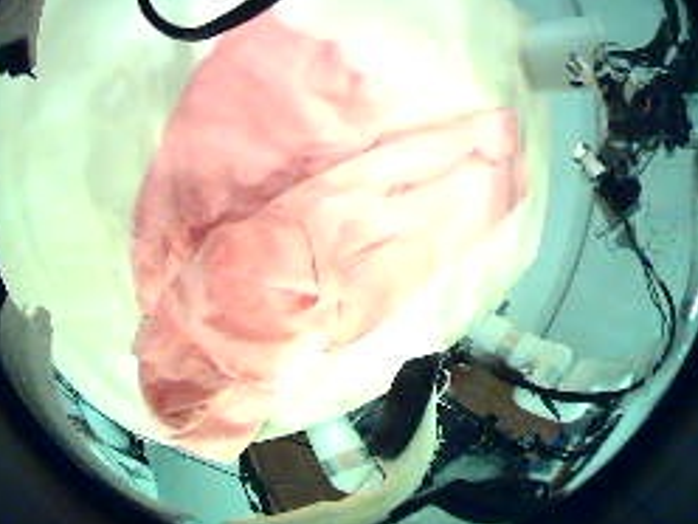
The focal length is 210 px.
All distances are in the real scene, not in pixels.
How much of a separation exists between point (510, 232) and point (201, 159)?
0.548 meters

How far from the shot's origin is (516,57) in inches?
8.55

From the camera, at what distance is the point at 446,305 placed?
37.1 centimetres

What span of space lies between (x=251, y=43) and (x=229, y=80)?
0.113 feet

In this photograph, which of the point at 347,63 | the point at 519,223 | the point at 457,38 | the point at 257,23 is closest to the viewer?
the point at 257,23

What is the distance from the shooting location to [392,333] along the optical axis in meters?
0.325

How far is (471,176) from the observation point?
24.2cm

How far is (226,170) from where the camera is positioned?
13.0 cm

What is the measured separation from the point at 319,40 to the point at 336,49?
0.017m

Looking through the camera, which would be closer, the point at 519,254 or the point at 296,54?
the point at 296,54

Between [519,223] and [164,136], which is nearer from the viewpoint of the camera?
[164,136]

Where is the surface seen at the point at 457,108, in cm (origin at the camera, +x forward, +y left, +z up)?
(20.0, -14.3, 17.8)

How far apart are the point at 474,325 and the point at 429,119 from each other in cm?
50.2

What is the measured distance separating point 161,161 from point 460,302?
1.552ft

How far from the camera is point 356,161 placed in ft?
0.433

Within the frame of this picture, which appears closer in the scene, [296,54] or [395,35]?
[296,54]

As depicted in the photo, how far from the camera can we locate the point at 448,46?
0.154 m

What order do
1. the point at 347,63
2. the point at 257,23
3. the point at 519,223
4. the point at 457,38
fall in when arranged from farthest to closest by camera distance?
1. the point at 519,223
2. the point at 457,38
3. the point at 347,63
4. the point at 257,23

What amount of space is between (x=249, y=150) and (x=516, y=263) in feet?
2.153

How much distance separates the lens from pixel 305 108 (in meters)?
0.130

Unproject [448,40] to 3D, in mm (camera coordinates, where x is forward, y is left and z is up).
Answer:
(150, -135, 255)

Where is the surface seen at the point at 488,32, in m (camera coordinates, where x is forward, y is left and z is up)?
(0.166, -0.247, 0.338)

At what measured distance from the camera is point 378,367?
359mm
